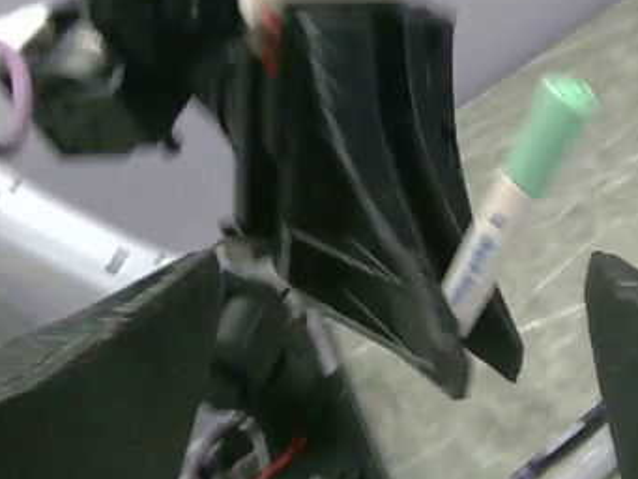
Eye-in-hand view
Checking: how far is the spot at pixel (169, 289) from my camera right now? I need it in m.

0.13

what is distance of the spot at pixel (171, 388) to the camera
I need it in m.

0.13

Distance between the spot at pixel (169, 289) and the spot at pixel (4, 348) please
I need it in m.

0.03

Using depth, how far is the spot at pixel (565, 326) from the spot at pixel (161, 103)? I need it in m.

0.36

Which has the lower depth value, the spot at pixel (4, 348) or the spot at pixel (169, 468)?

spot at pixel (4, 348)

From where the camera sits, does the spot at pixel (565, 326) lie nearer than the spot at pixel (588, 19)?

yes

Distance of the spot at pixel (161, 103) from the lens? I need it in m.

0.34

